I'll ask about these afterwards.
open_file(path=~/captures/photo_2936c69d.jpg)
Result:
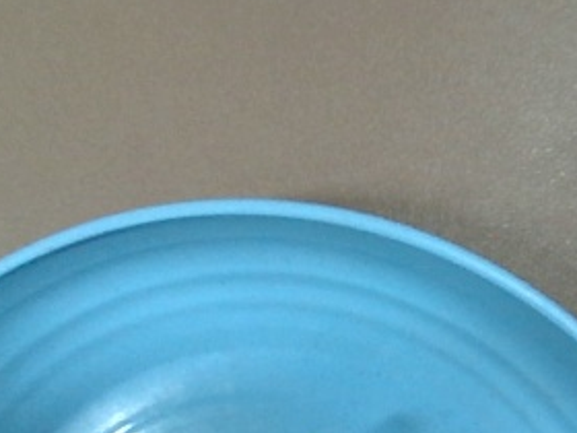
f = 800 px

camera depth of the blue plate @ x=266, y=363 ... 16 centimetres
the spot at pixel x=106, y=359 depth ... 17 centimetres
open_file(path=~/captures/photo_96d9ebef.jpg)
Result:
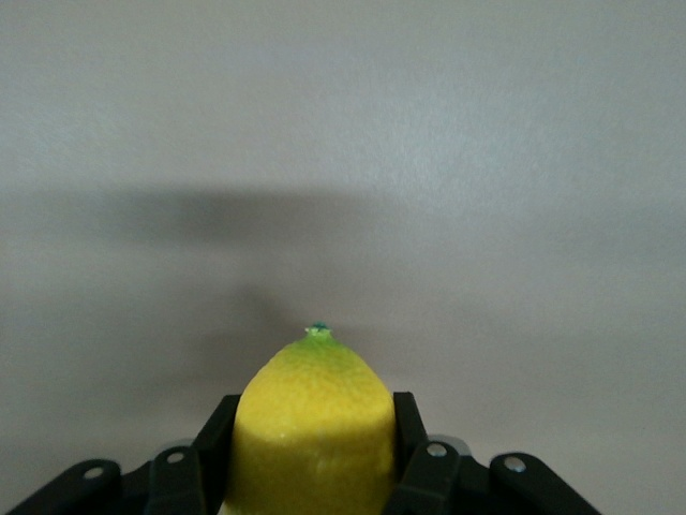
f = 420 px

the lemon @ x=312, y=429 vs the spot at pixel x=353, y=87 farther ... the spot at pixel x=353, y=87
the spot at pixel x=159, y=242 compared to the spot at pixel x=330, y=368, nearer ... the spot at pixel x=330, y=368
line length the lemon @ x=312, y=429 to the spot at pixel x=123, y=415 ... 19 centimetres
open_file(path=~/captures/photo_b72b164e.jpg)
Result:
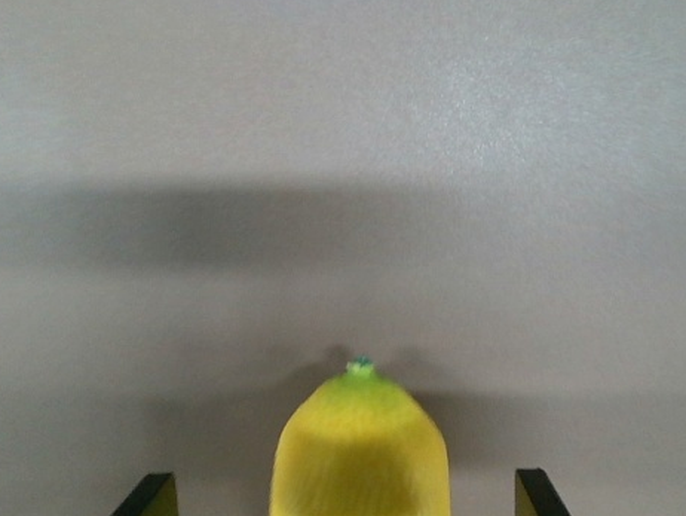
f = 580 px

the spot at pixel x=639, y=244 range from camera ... 19 centimetres
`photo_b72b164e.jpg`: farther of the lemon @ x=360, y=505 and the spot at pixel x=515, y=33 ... the spot at pixel x=515, y=33
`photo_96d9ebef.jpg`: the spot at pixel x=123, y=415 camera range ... 25 centimetres
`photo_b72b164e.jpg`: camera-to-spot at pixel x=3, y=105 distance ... 21 centimetres
